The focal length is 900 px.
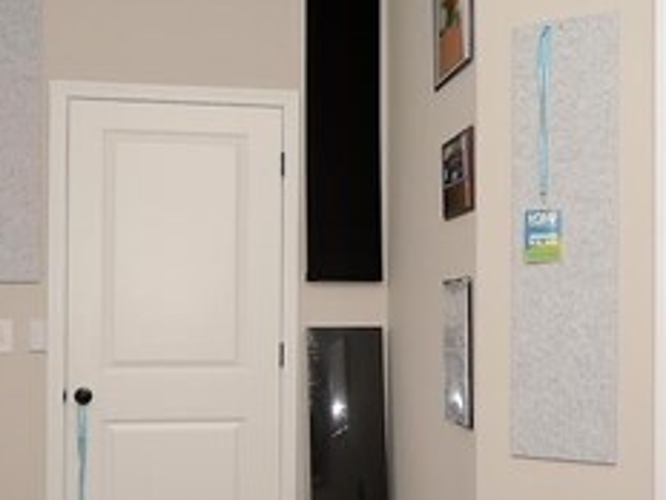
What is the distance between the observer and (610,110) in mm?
2486

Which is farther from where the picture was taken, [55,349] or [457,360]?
[55,349]

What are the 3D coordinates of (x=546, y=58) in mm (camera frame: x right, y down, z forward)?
(603, -527, 2608)

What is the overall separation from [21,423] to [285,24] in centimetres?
193

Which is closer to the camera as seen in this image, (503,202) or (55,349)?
(503,202)

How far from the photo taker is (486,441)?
103 inches

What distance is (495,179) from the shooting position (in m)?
2.69

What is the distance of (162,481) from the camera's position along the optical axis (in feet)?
11.8

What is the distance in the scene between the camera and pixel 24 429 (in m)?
3.52

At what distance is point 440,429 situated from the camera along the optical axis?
10.00ft

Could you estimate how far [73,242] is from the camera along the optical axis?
363 centimetres

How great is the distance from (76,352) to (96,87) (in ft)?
3.45

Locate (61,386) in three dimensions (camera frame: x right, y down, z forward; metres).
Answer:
(-1.07, 0.55, 3.56)

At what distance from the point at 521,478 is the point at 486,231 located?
0.73m

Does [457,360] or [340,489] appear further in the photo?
[340,489]

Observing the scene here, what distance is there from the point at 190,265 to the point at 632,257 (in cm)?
190

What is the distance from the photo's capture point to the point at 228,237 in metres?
3.75

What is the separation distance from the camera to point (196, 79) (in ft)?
12.4

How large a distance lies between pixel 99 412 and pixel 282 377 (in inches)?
29.4

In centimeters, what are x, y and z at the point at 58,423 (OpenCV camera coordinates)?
(-108, 69, 354)

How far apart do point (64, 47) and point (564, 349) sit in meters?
2.35
